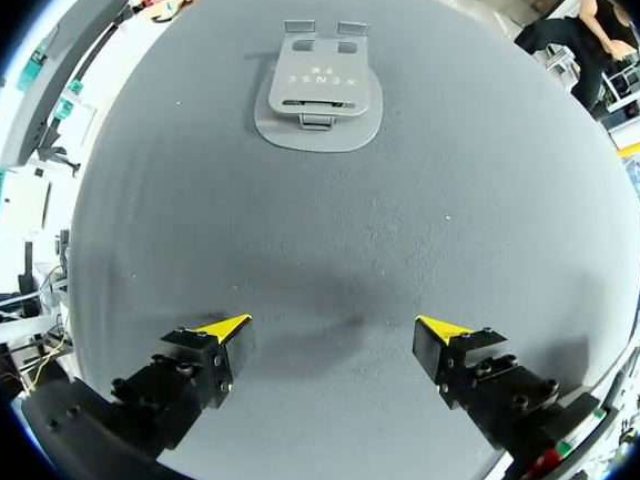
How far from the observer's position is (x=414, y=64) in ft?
0.446

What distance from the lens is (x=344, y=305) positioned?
12.9cm

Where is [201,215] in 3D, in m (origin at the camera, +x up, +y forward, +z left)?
(0.015, 0.131, 0.073)

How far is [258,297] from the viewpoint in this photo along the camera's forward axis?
0.422 feet

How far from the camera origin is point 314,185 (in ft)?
0.432

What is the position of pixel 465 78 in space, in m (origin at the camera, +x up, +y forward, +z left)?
(0.140, 0.136, -0.122)

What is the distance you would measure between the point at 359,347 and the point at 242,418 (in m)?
0.103

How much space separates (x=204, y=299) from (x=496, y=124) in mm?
252

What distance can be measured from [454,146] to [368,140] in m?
0.062

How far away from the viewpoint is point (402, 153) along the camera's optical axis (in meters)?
0.133

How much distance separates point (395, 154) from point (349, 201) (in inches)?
1.67

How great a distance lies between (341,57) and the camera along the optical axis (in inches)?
4.62

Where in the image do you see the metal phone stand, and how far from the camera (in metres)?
(316, 92), 0.115 metres

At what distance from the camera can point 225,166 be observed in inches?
5.19

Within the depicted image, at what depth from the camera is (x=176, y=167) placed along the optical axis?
0.433 ft
